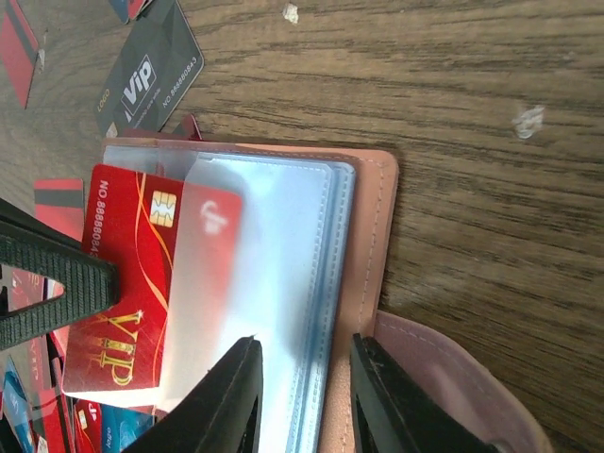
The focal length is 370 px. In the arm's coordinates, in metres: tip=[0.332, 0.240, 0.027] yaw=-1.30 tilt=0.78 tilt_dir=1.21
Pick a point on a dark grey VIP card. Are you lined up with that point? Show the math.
Dark grey VIP card: pixel (158, 65)
Going straight down, the gripper lands at: (317, 354)
Error right in the image ≈ -0.091 m
Error up in the image ≈ 0.103 m
Image right, in the arm's axes = (cos(yaw), sin(yaw)) = (cos(-1.30), sin(-1.30)) = (0.267, -0.964)
Image up, in the arm's axes = (-sin(yaw), cos(yaw)) = (0.964, 0.267)
Move = error right × image right + error up × image up = -0.091 × (0.267, -0.964) + 0.103 × (0.964, 0.267) = (0.075, 0.115) m
New position = tip + move = (0.332, 0.240) + (0.075, 0.115) = (0.407, 0.355) m
Length of the move = √(0.075² + 0.115²) = 0.137 m
Lined up (within 0.02 m)? 0.137 ≥ 0.02, so no
